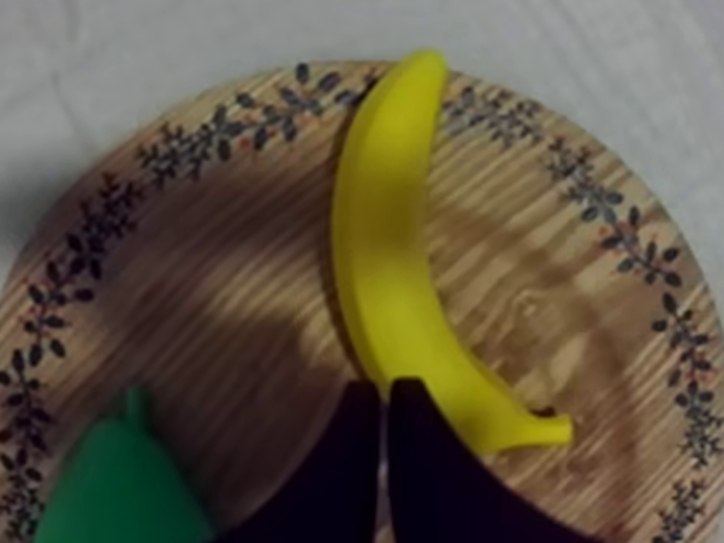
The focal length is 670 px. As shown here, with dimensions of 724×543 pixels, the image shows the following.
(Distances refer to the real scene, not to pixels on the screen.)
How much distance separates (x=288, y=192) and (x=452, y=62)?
8.6 cm

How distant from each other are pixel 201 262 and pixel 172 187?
0.030 meters

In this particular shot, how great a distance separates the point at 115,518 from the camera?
0.196 metres

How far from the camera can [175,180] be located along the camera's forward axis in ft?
0.787

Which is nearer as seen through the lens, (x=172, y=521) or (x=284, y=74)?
(x=172, y=521)

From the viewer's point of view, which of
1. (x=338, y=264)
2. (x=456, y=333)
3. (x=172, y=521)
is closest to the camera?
(x=172, y=521)

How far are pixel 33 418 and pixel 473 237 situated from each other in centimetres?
18.9

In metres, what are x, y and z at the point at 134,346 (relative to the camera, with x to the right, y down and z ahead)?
(-0.087, 0.029, 0.243)

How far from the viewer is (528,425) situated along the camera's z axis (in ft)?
0.798

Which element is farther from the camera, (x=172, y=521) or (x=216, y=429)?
(x=216, y=429)

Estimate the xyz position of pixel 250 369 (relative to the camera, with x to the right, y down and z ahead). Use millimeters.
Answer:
(-42, 37, 249)

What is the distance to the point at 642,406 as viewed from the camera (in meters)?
0.261

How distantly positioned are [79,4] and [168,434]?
0.595 feet

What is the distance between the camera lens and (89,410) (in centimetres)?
24.0

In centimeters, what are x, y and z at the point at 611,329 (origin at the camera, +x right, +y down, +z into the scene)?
(10.3, 2.4, 26.0)

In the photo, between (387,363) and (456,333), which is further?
(456,333)

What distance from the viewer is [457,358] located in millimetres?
233

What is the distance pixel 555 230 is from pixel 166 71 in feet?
0.550

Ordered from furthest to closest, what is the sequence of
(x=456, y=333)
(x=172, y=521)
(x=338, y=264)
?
(x=456, y=333)
(x=338, y=264)
(x=172, y=521)

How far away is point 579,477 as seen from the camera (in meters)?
0.262

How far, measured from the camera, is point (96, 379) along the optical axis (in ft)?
0.789

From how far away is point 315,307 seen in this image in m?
0.251
